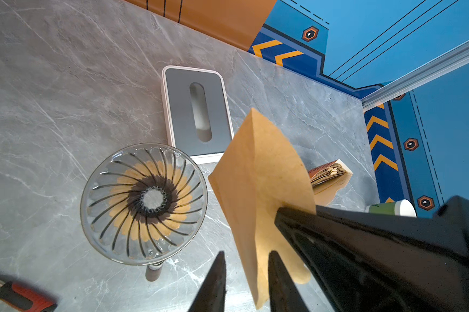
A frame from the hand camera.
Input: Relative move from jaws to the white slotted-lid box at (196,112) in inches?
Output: I'd say 4 inches left, 0 inches up and 12 inches forward.
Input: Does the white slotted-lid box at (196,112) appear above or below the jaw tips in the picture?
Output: In the picture, the white slotted-lid box at (196,112) is above the jaw tips.
